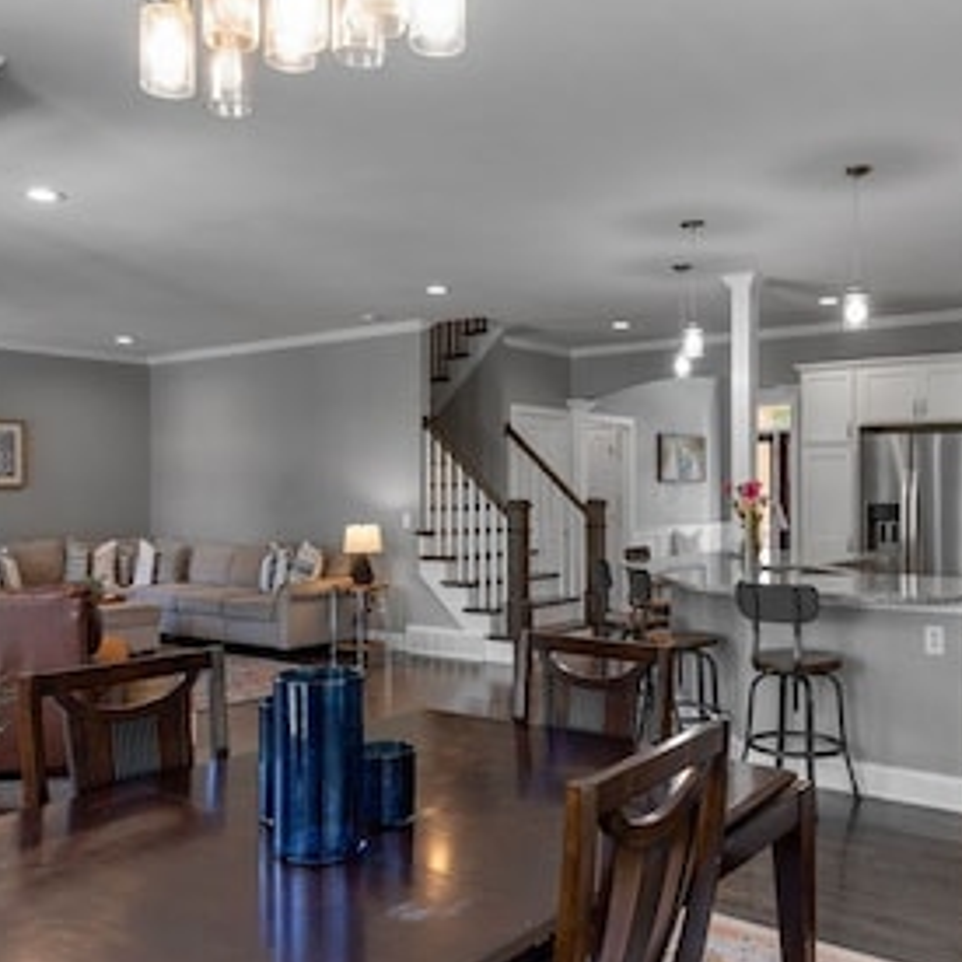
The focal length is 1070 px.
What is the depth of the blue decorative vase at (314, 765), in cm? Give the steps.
Edge pixels: (315, 665), (316, 866)
Actual size ≈ 30.8 cm
Apparent size = sqrt((316 - 315)^2 + (866 - 665)^2) = 201 px
Distance = focal length * actual size / apparent size = 1070 * 30.8 / 201 = 164.0 cm
